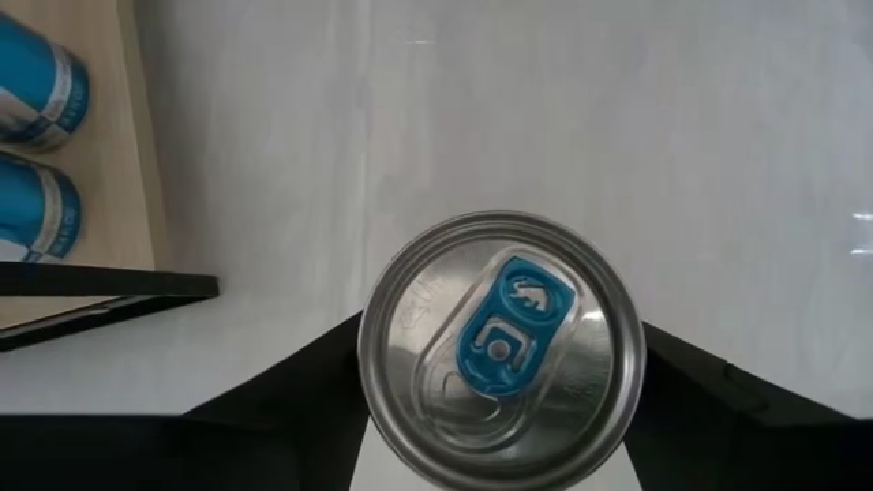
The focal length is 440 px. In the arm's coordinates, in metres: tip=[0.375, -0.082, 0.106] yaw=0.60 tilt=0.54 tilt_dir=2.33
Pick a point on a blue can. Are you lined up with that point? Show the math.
Blue can: at (41, 203)
Spot straight below the gripper: (481, 326)
Error right in the image: about -0.179 m
Error up in the image: about 0.051 m
Image right, in the arm's axes = (cos(yaw), sin(yaw)) = (cos(0.60), sin(0.60)) = (0.825, 0.565)
Image up, in the arm's axes = (-sin(yaw), cos(yaw)) = (-0.565, 0.825)
Move = error right * image right + error up * image up = -0.179 * (0.825, 0.565) + 0.051 * (-0.565, 0.825) = (-0.176, -0.059) m
Target = tip + move = (0.375, -0.082) + (-0.176, -0.059) = (0.199, -0.141) m
Distance to move = sqrt((-0.176)^2 + (-0.059)^2) = 0.186 m
Lined up (within 0.02 m)? 0.186 >= 0.02, so no
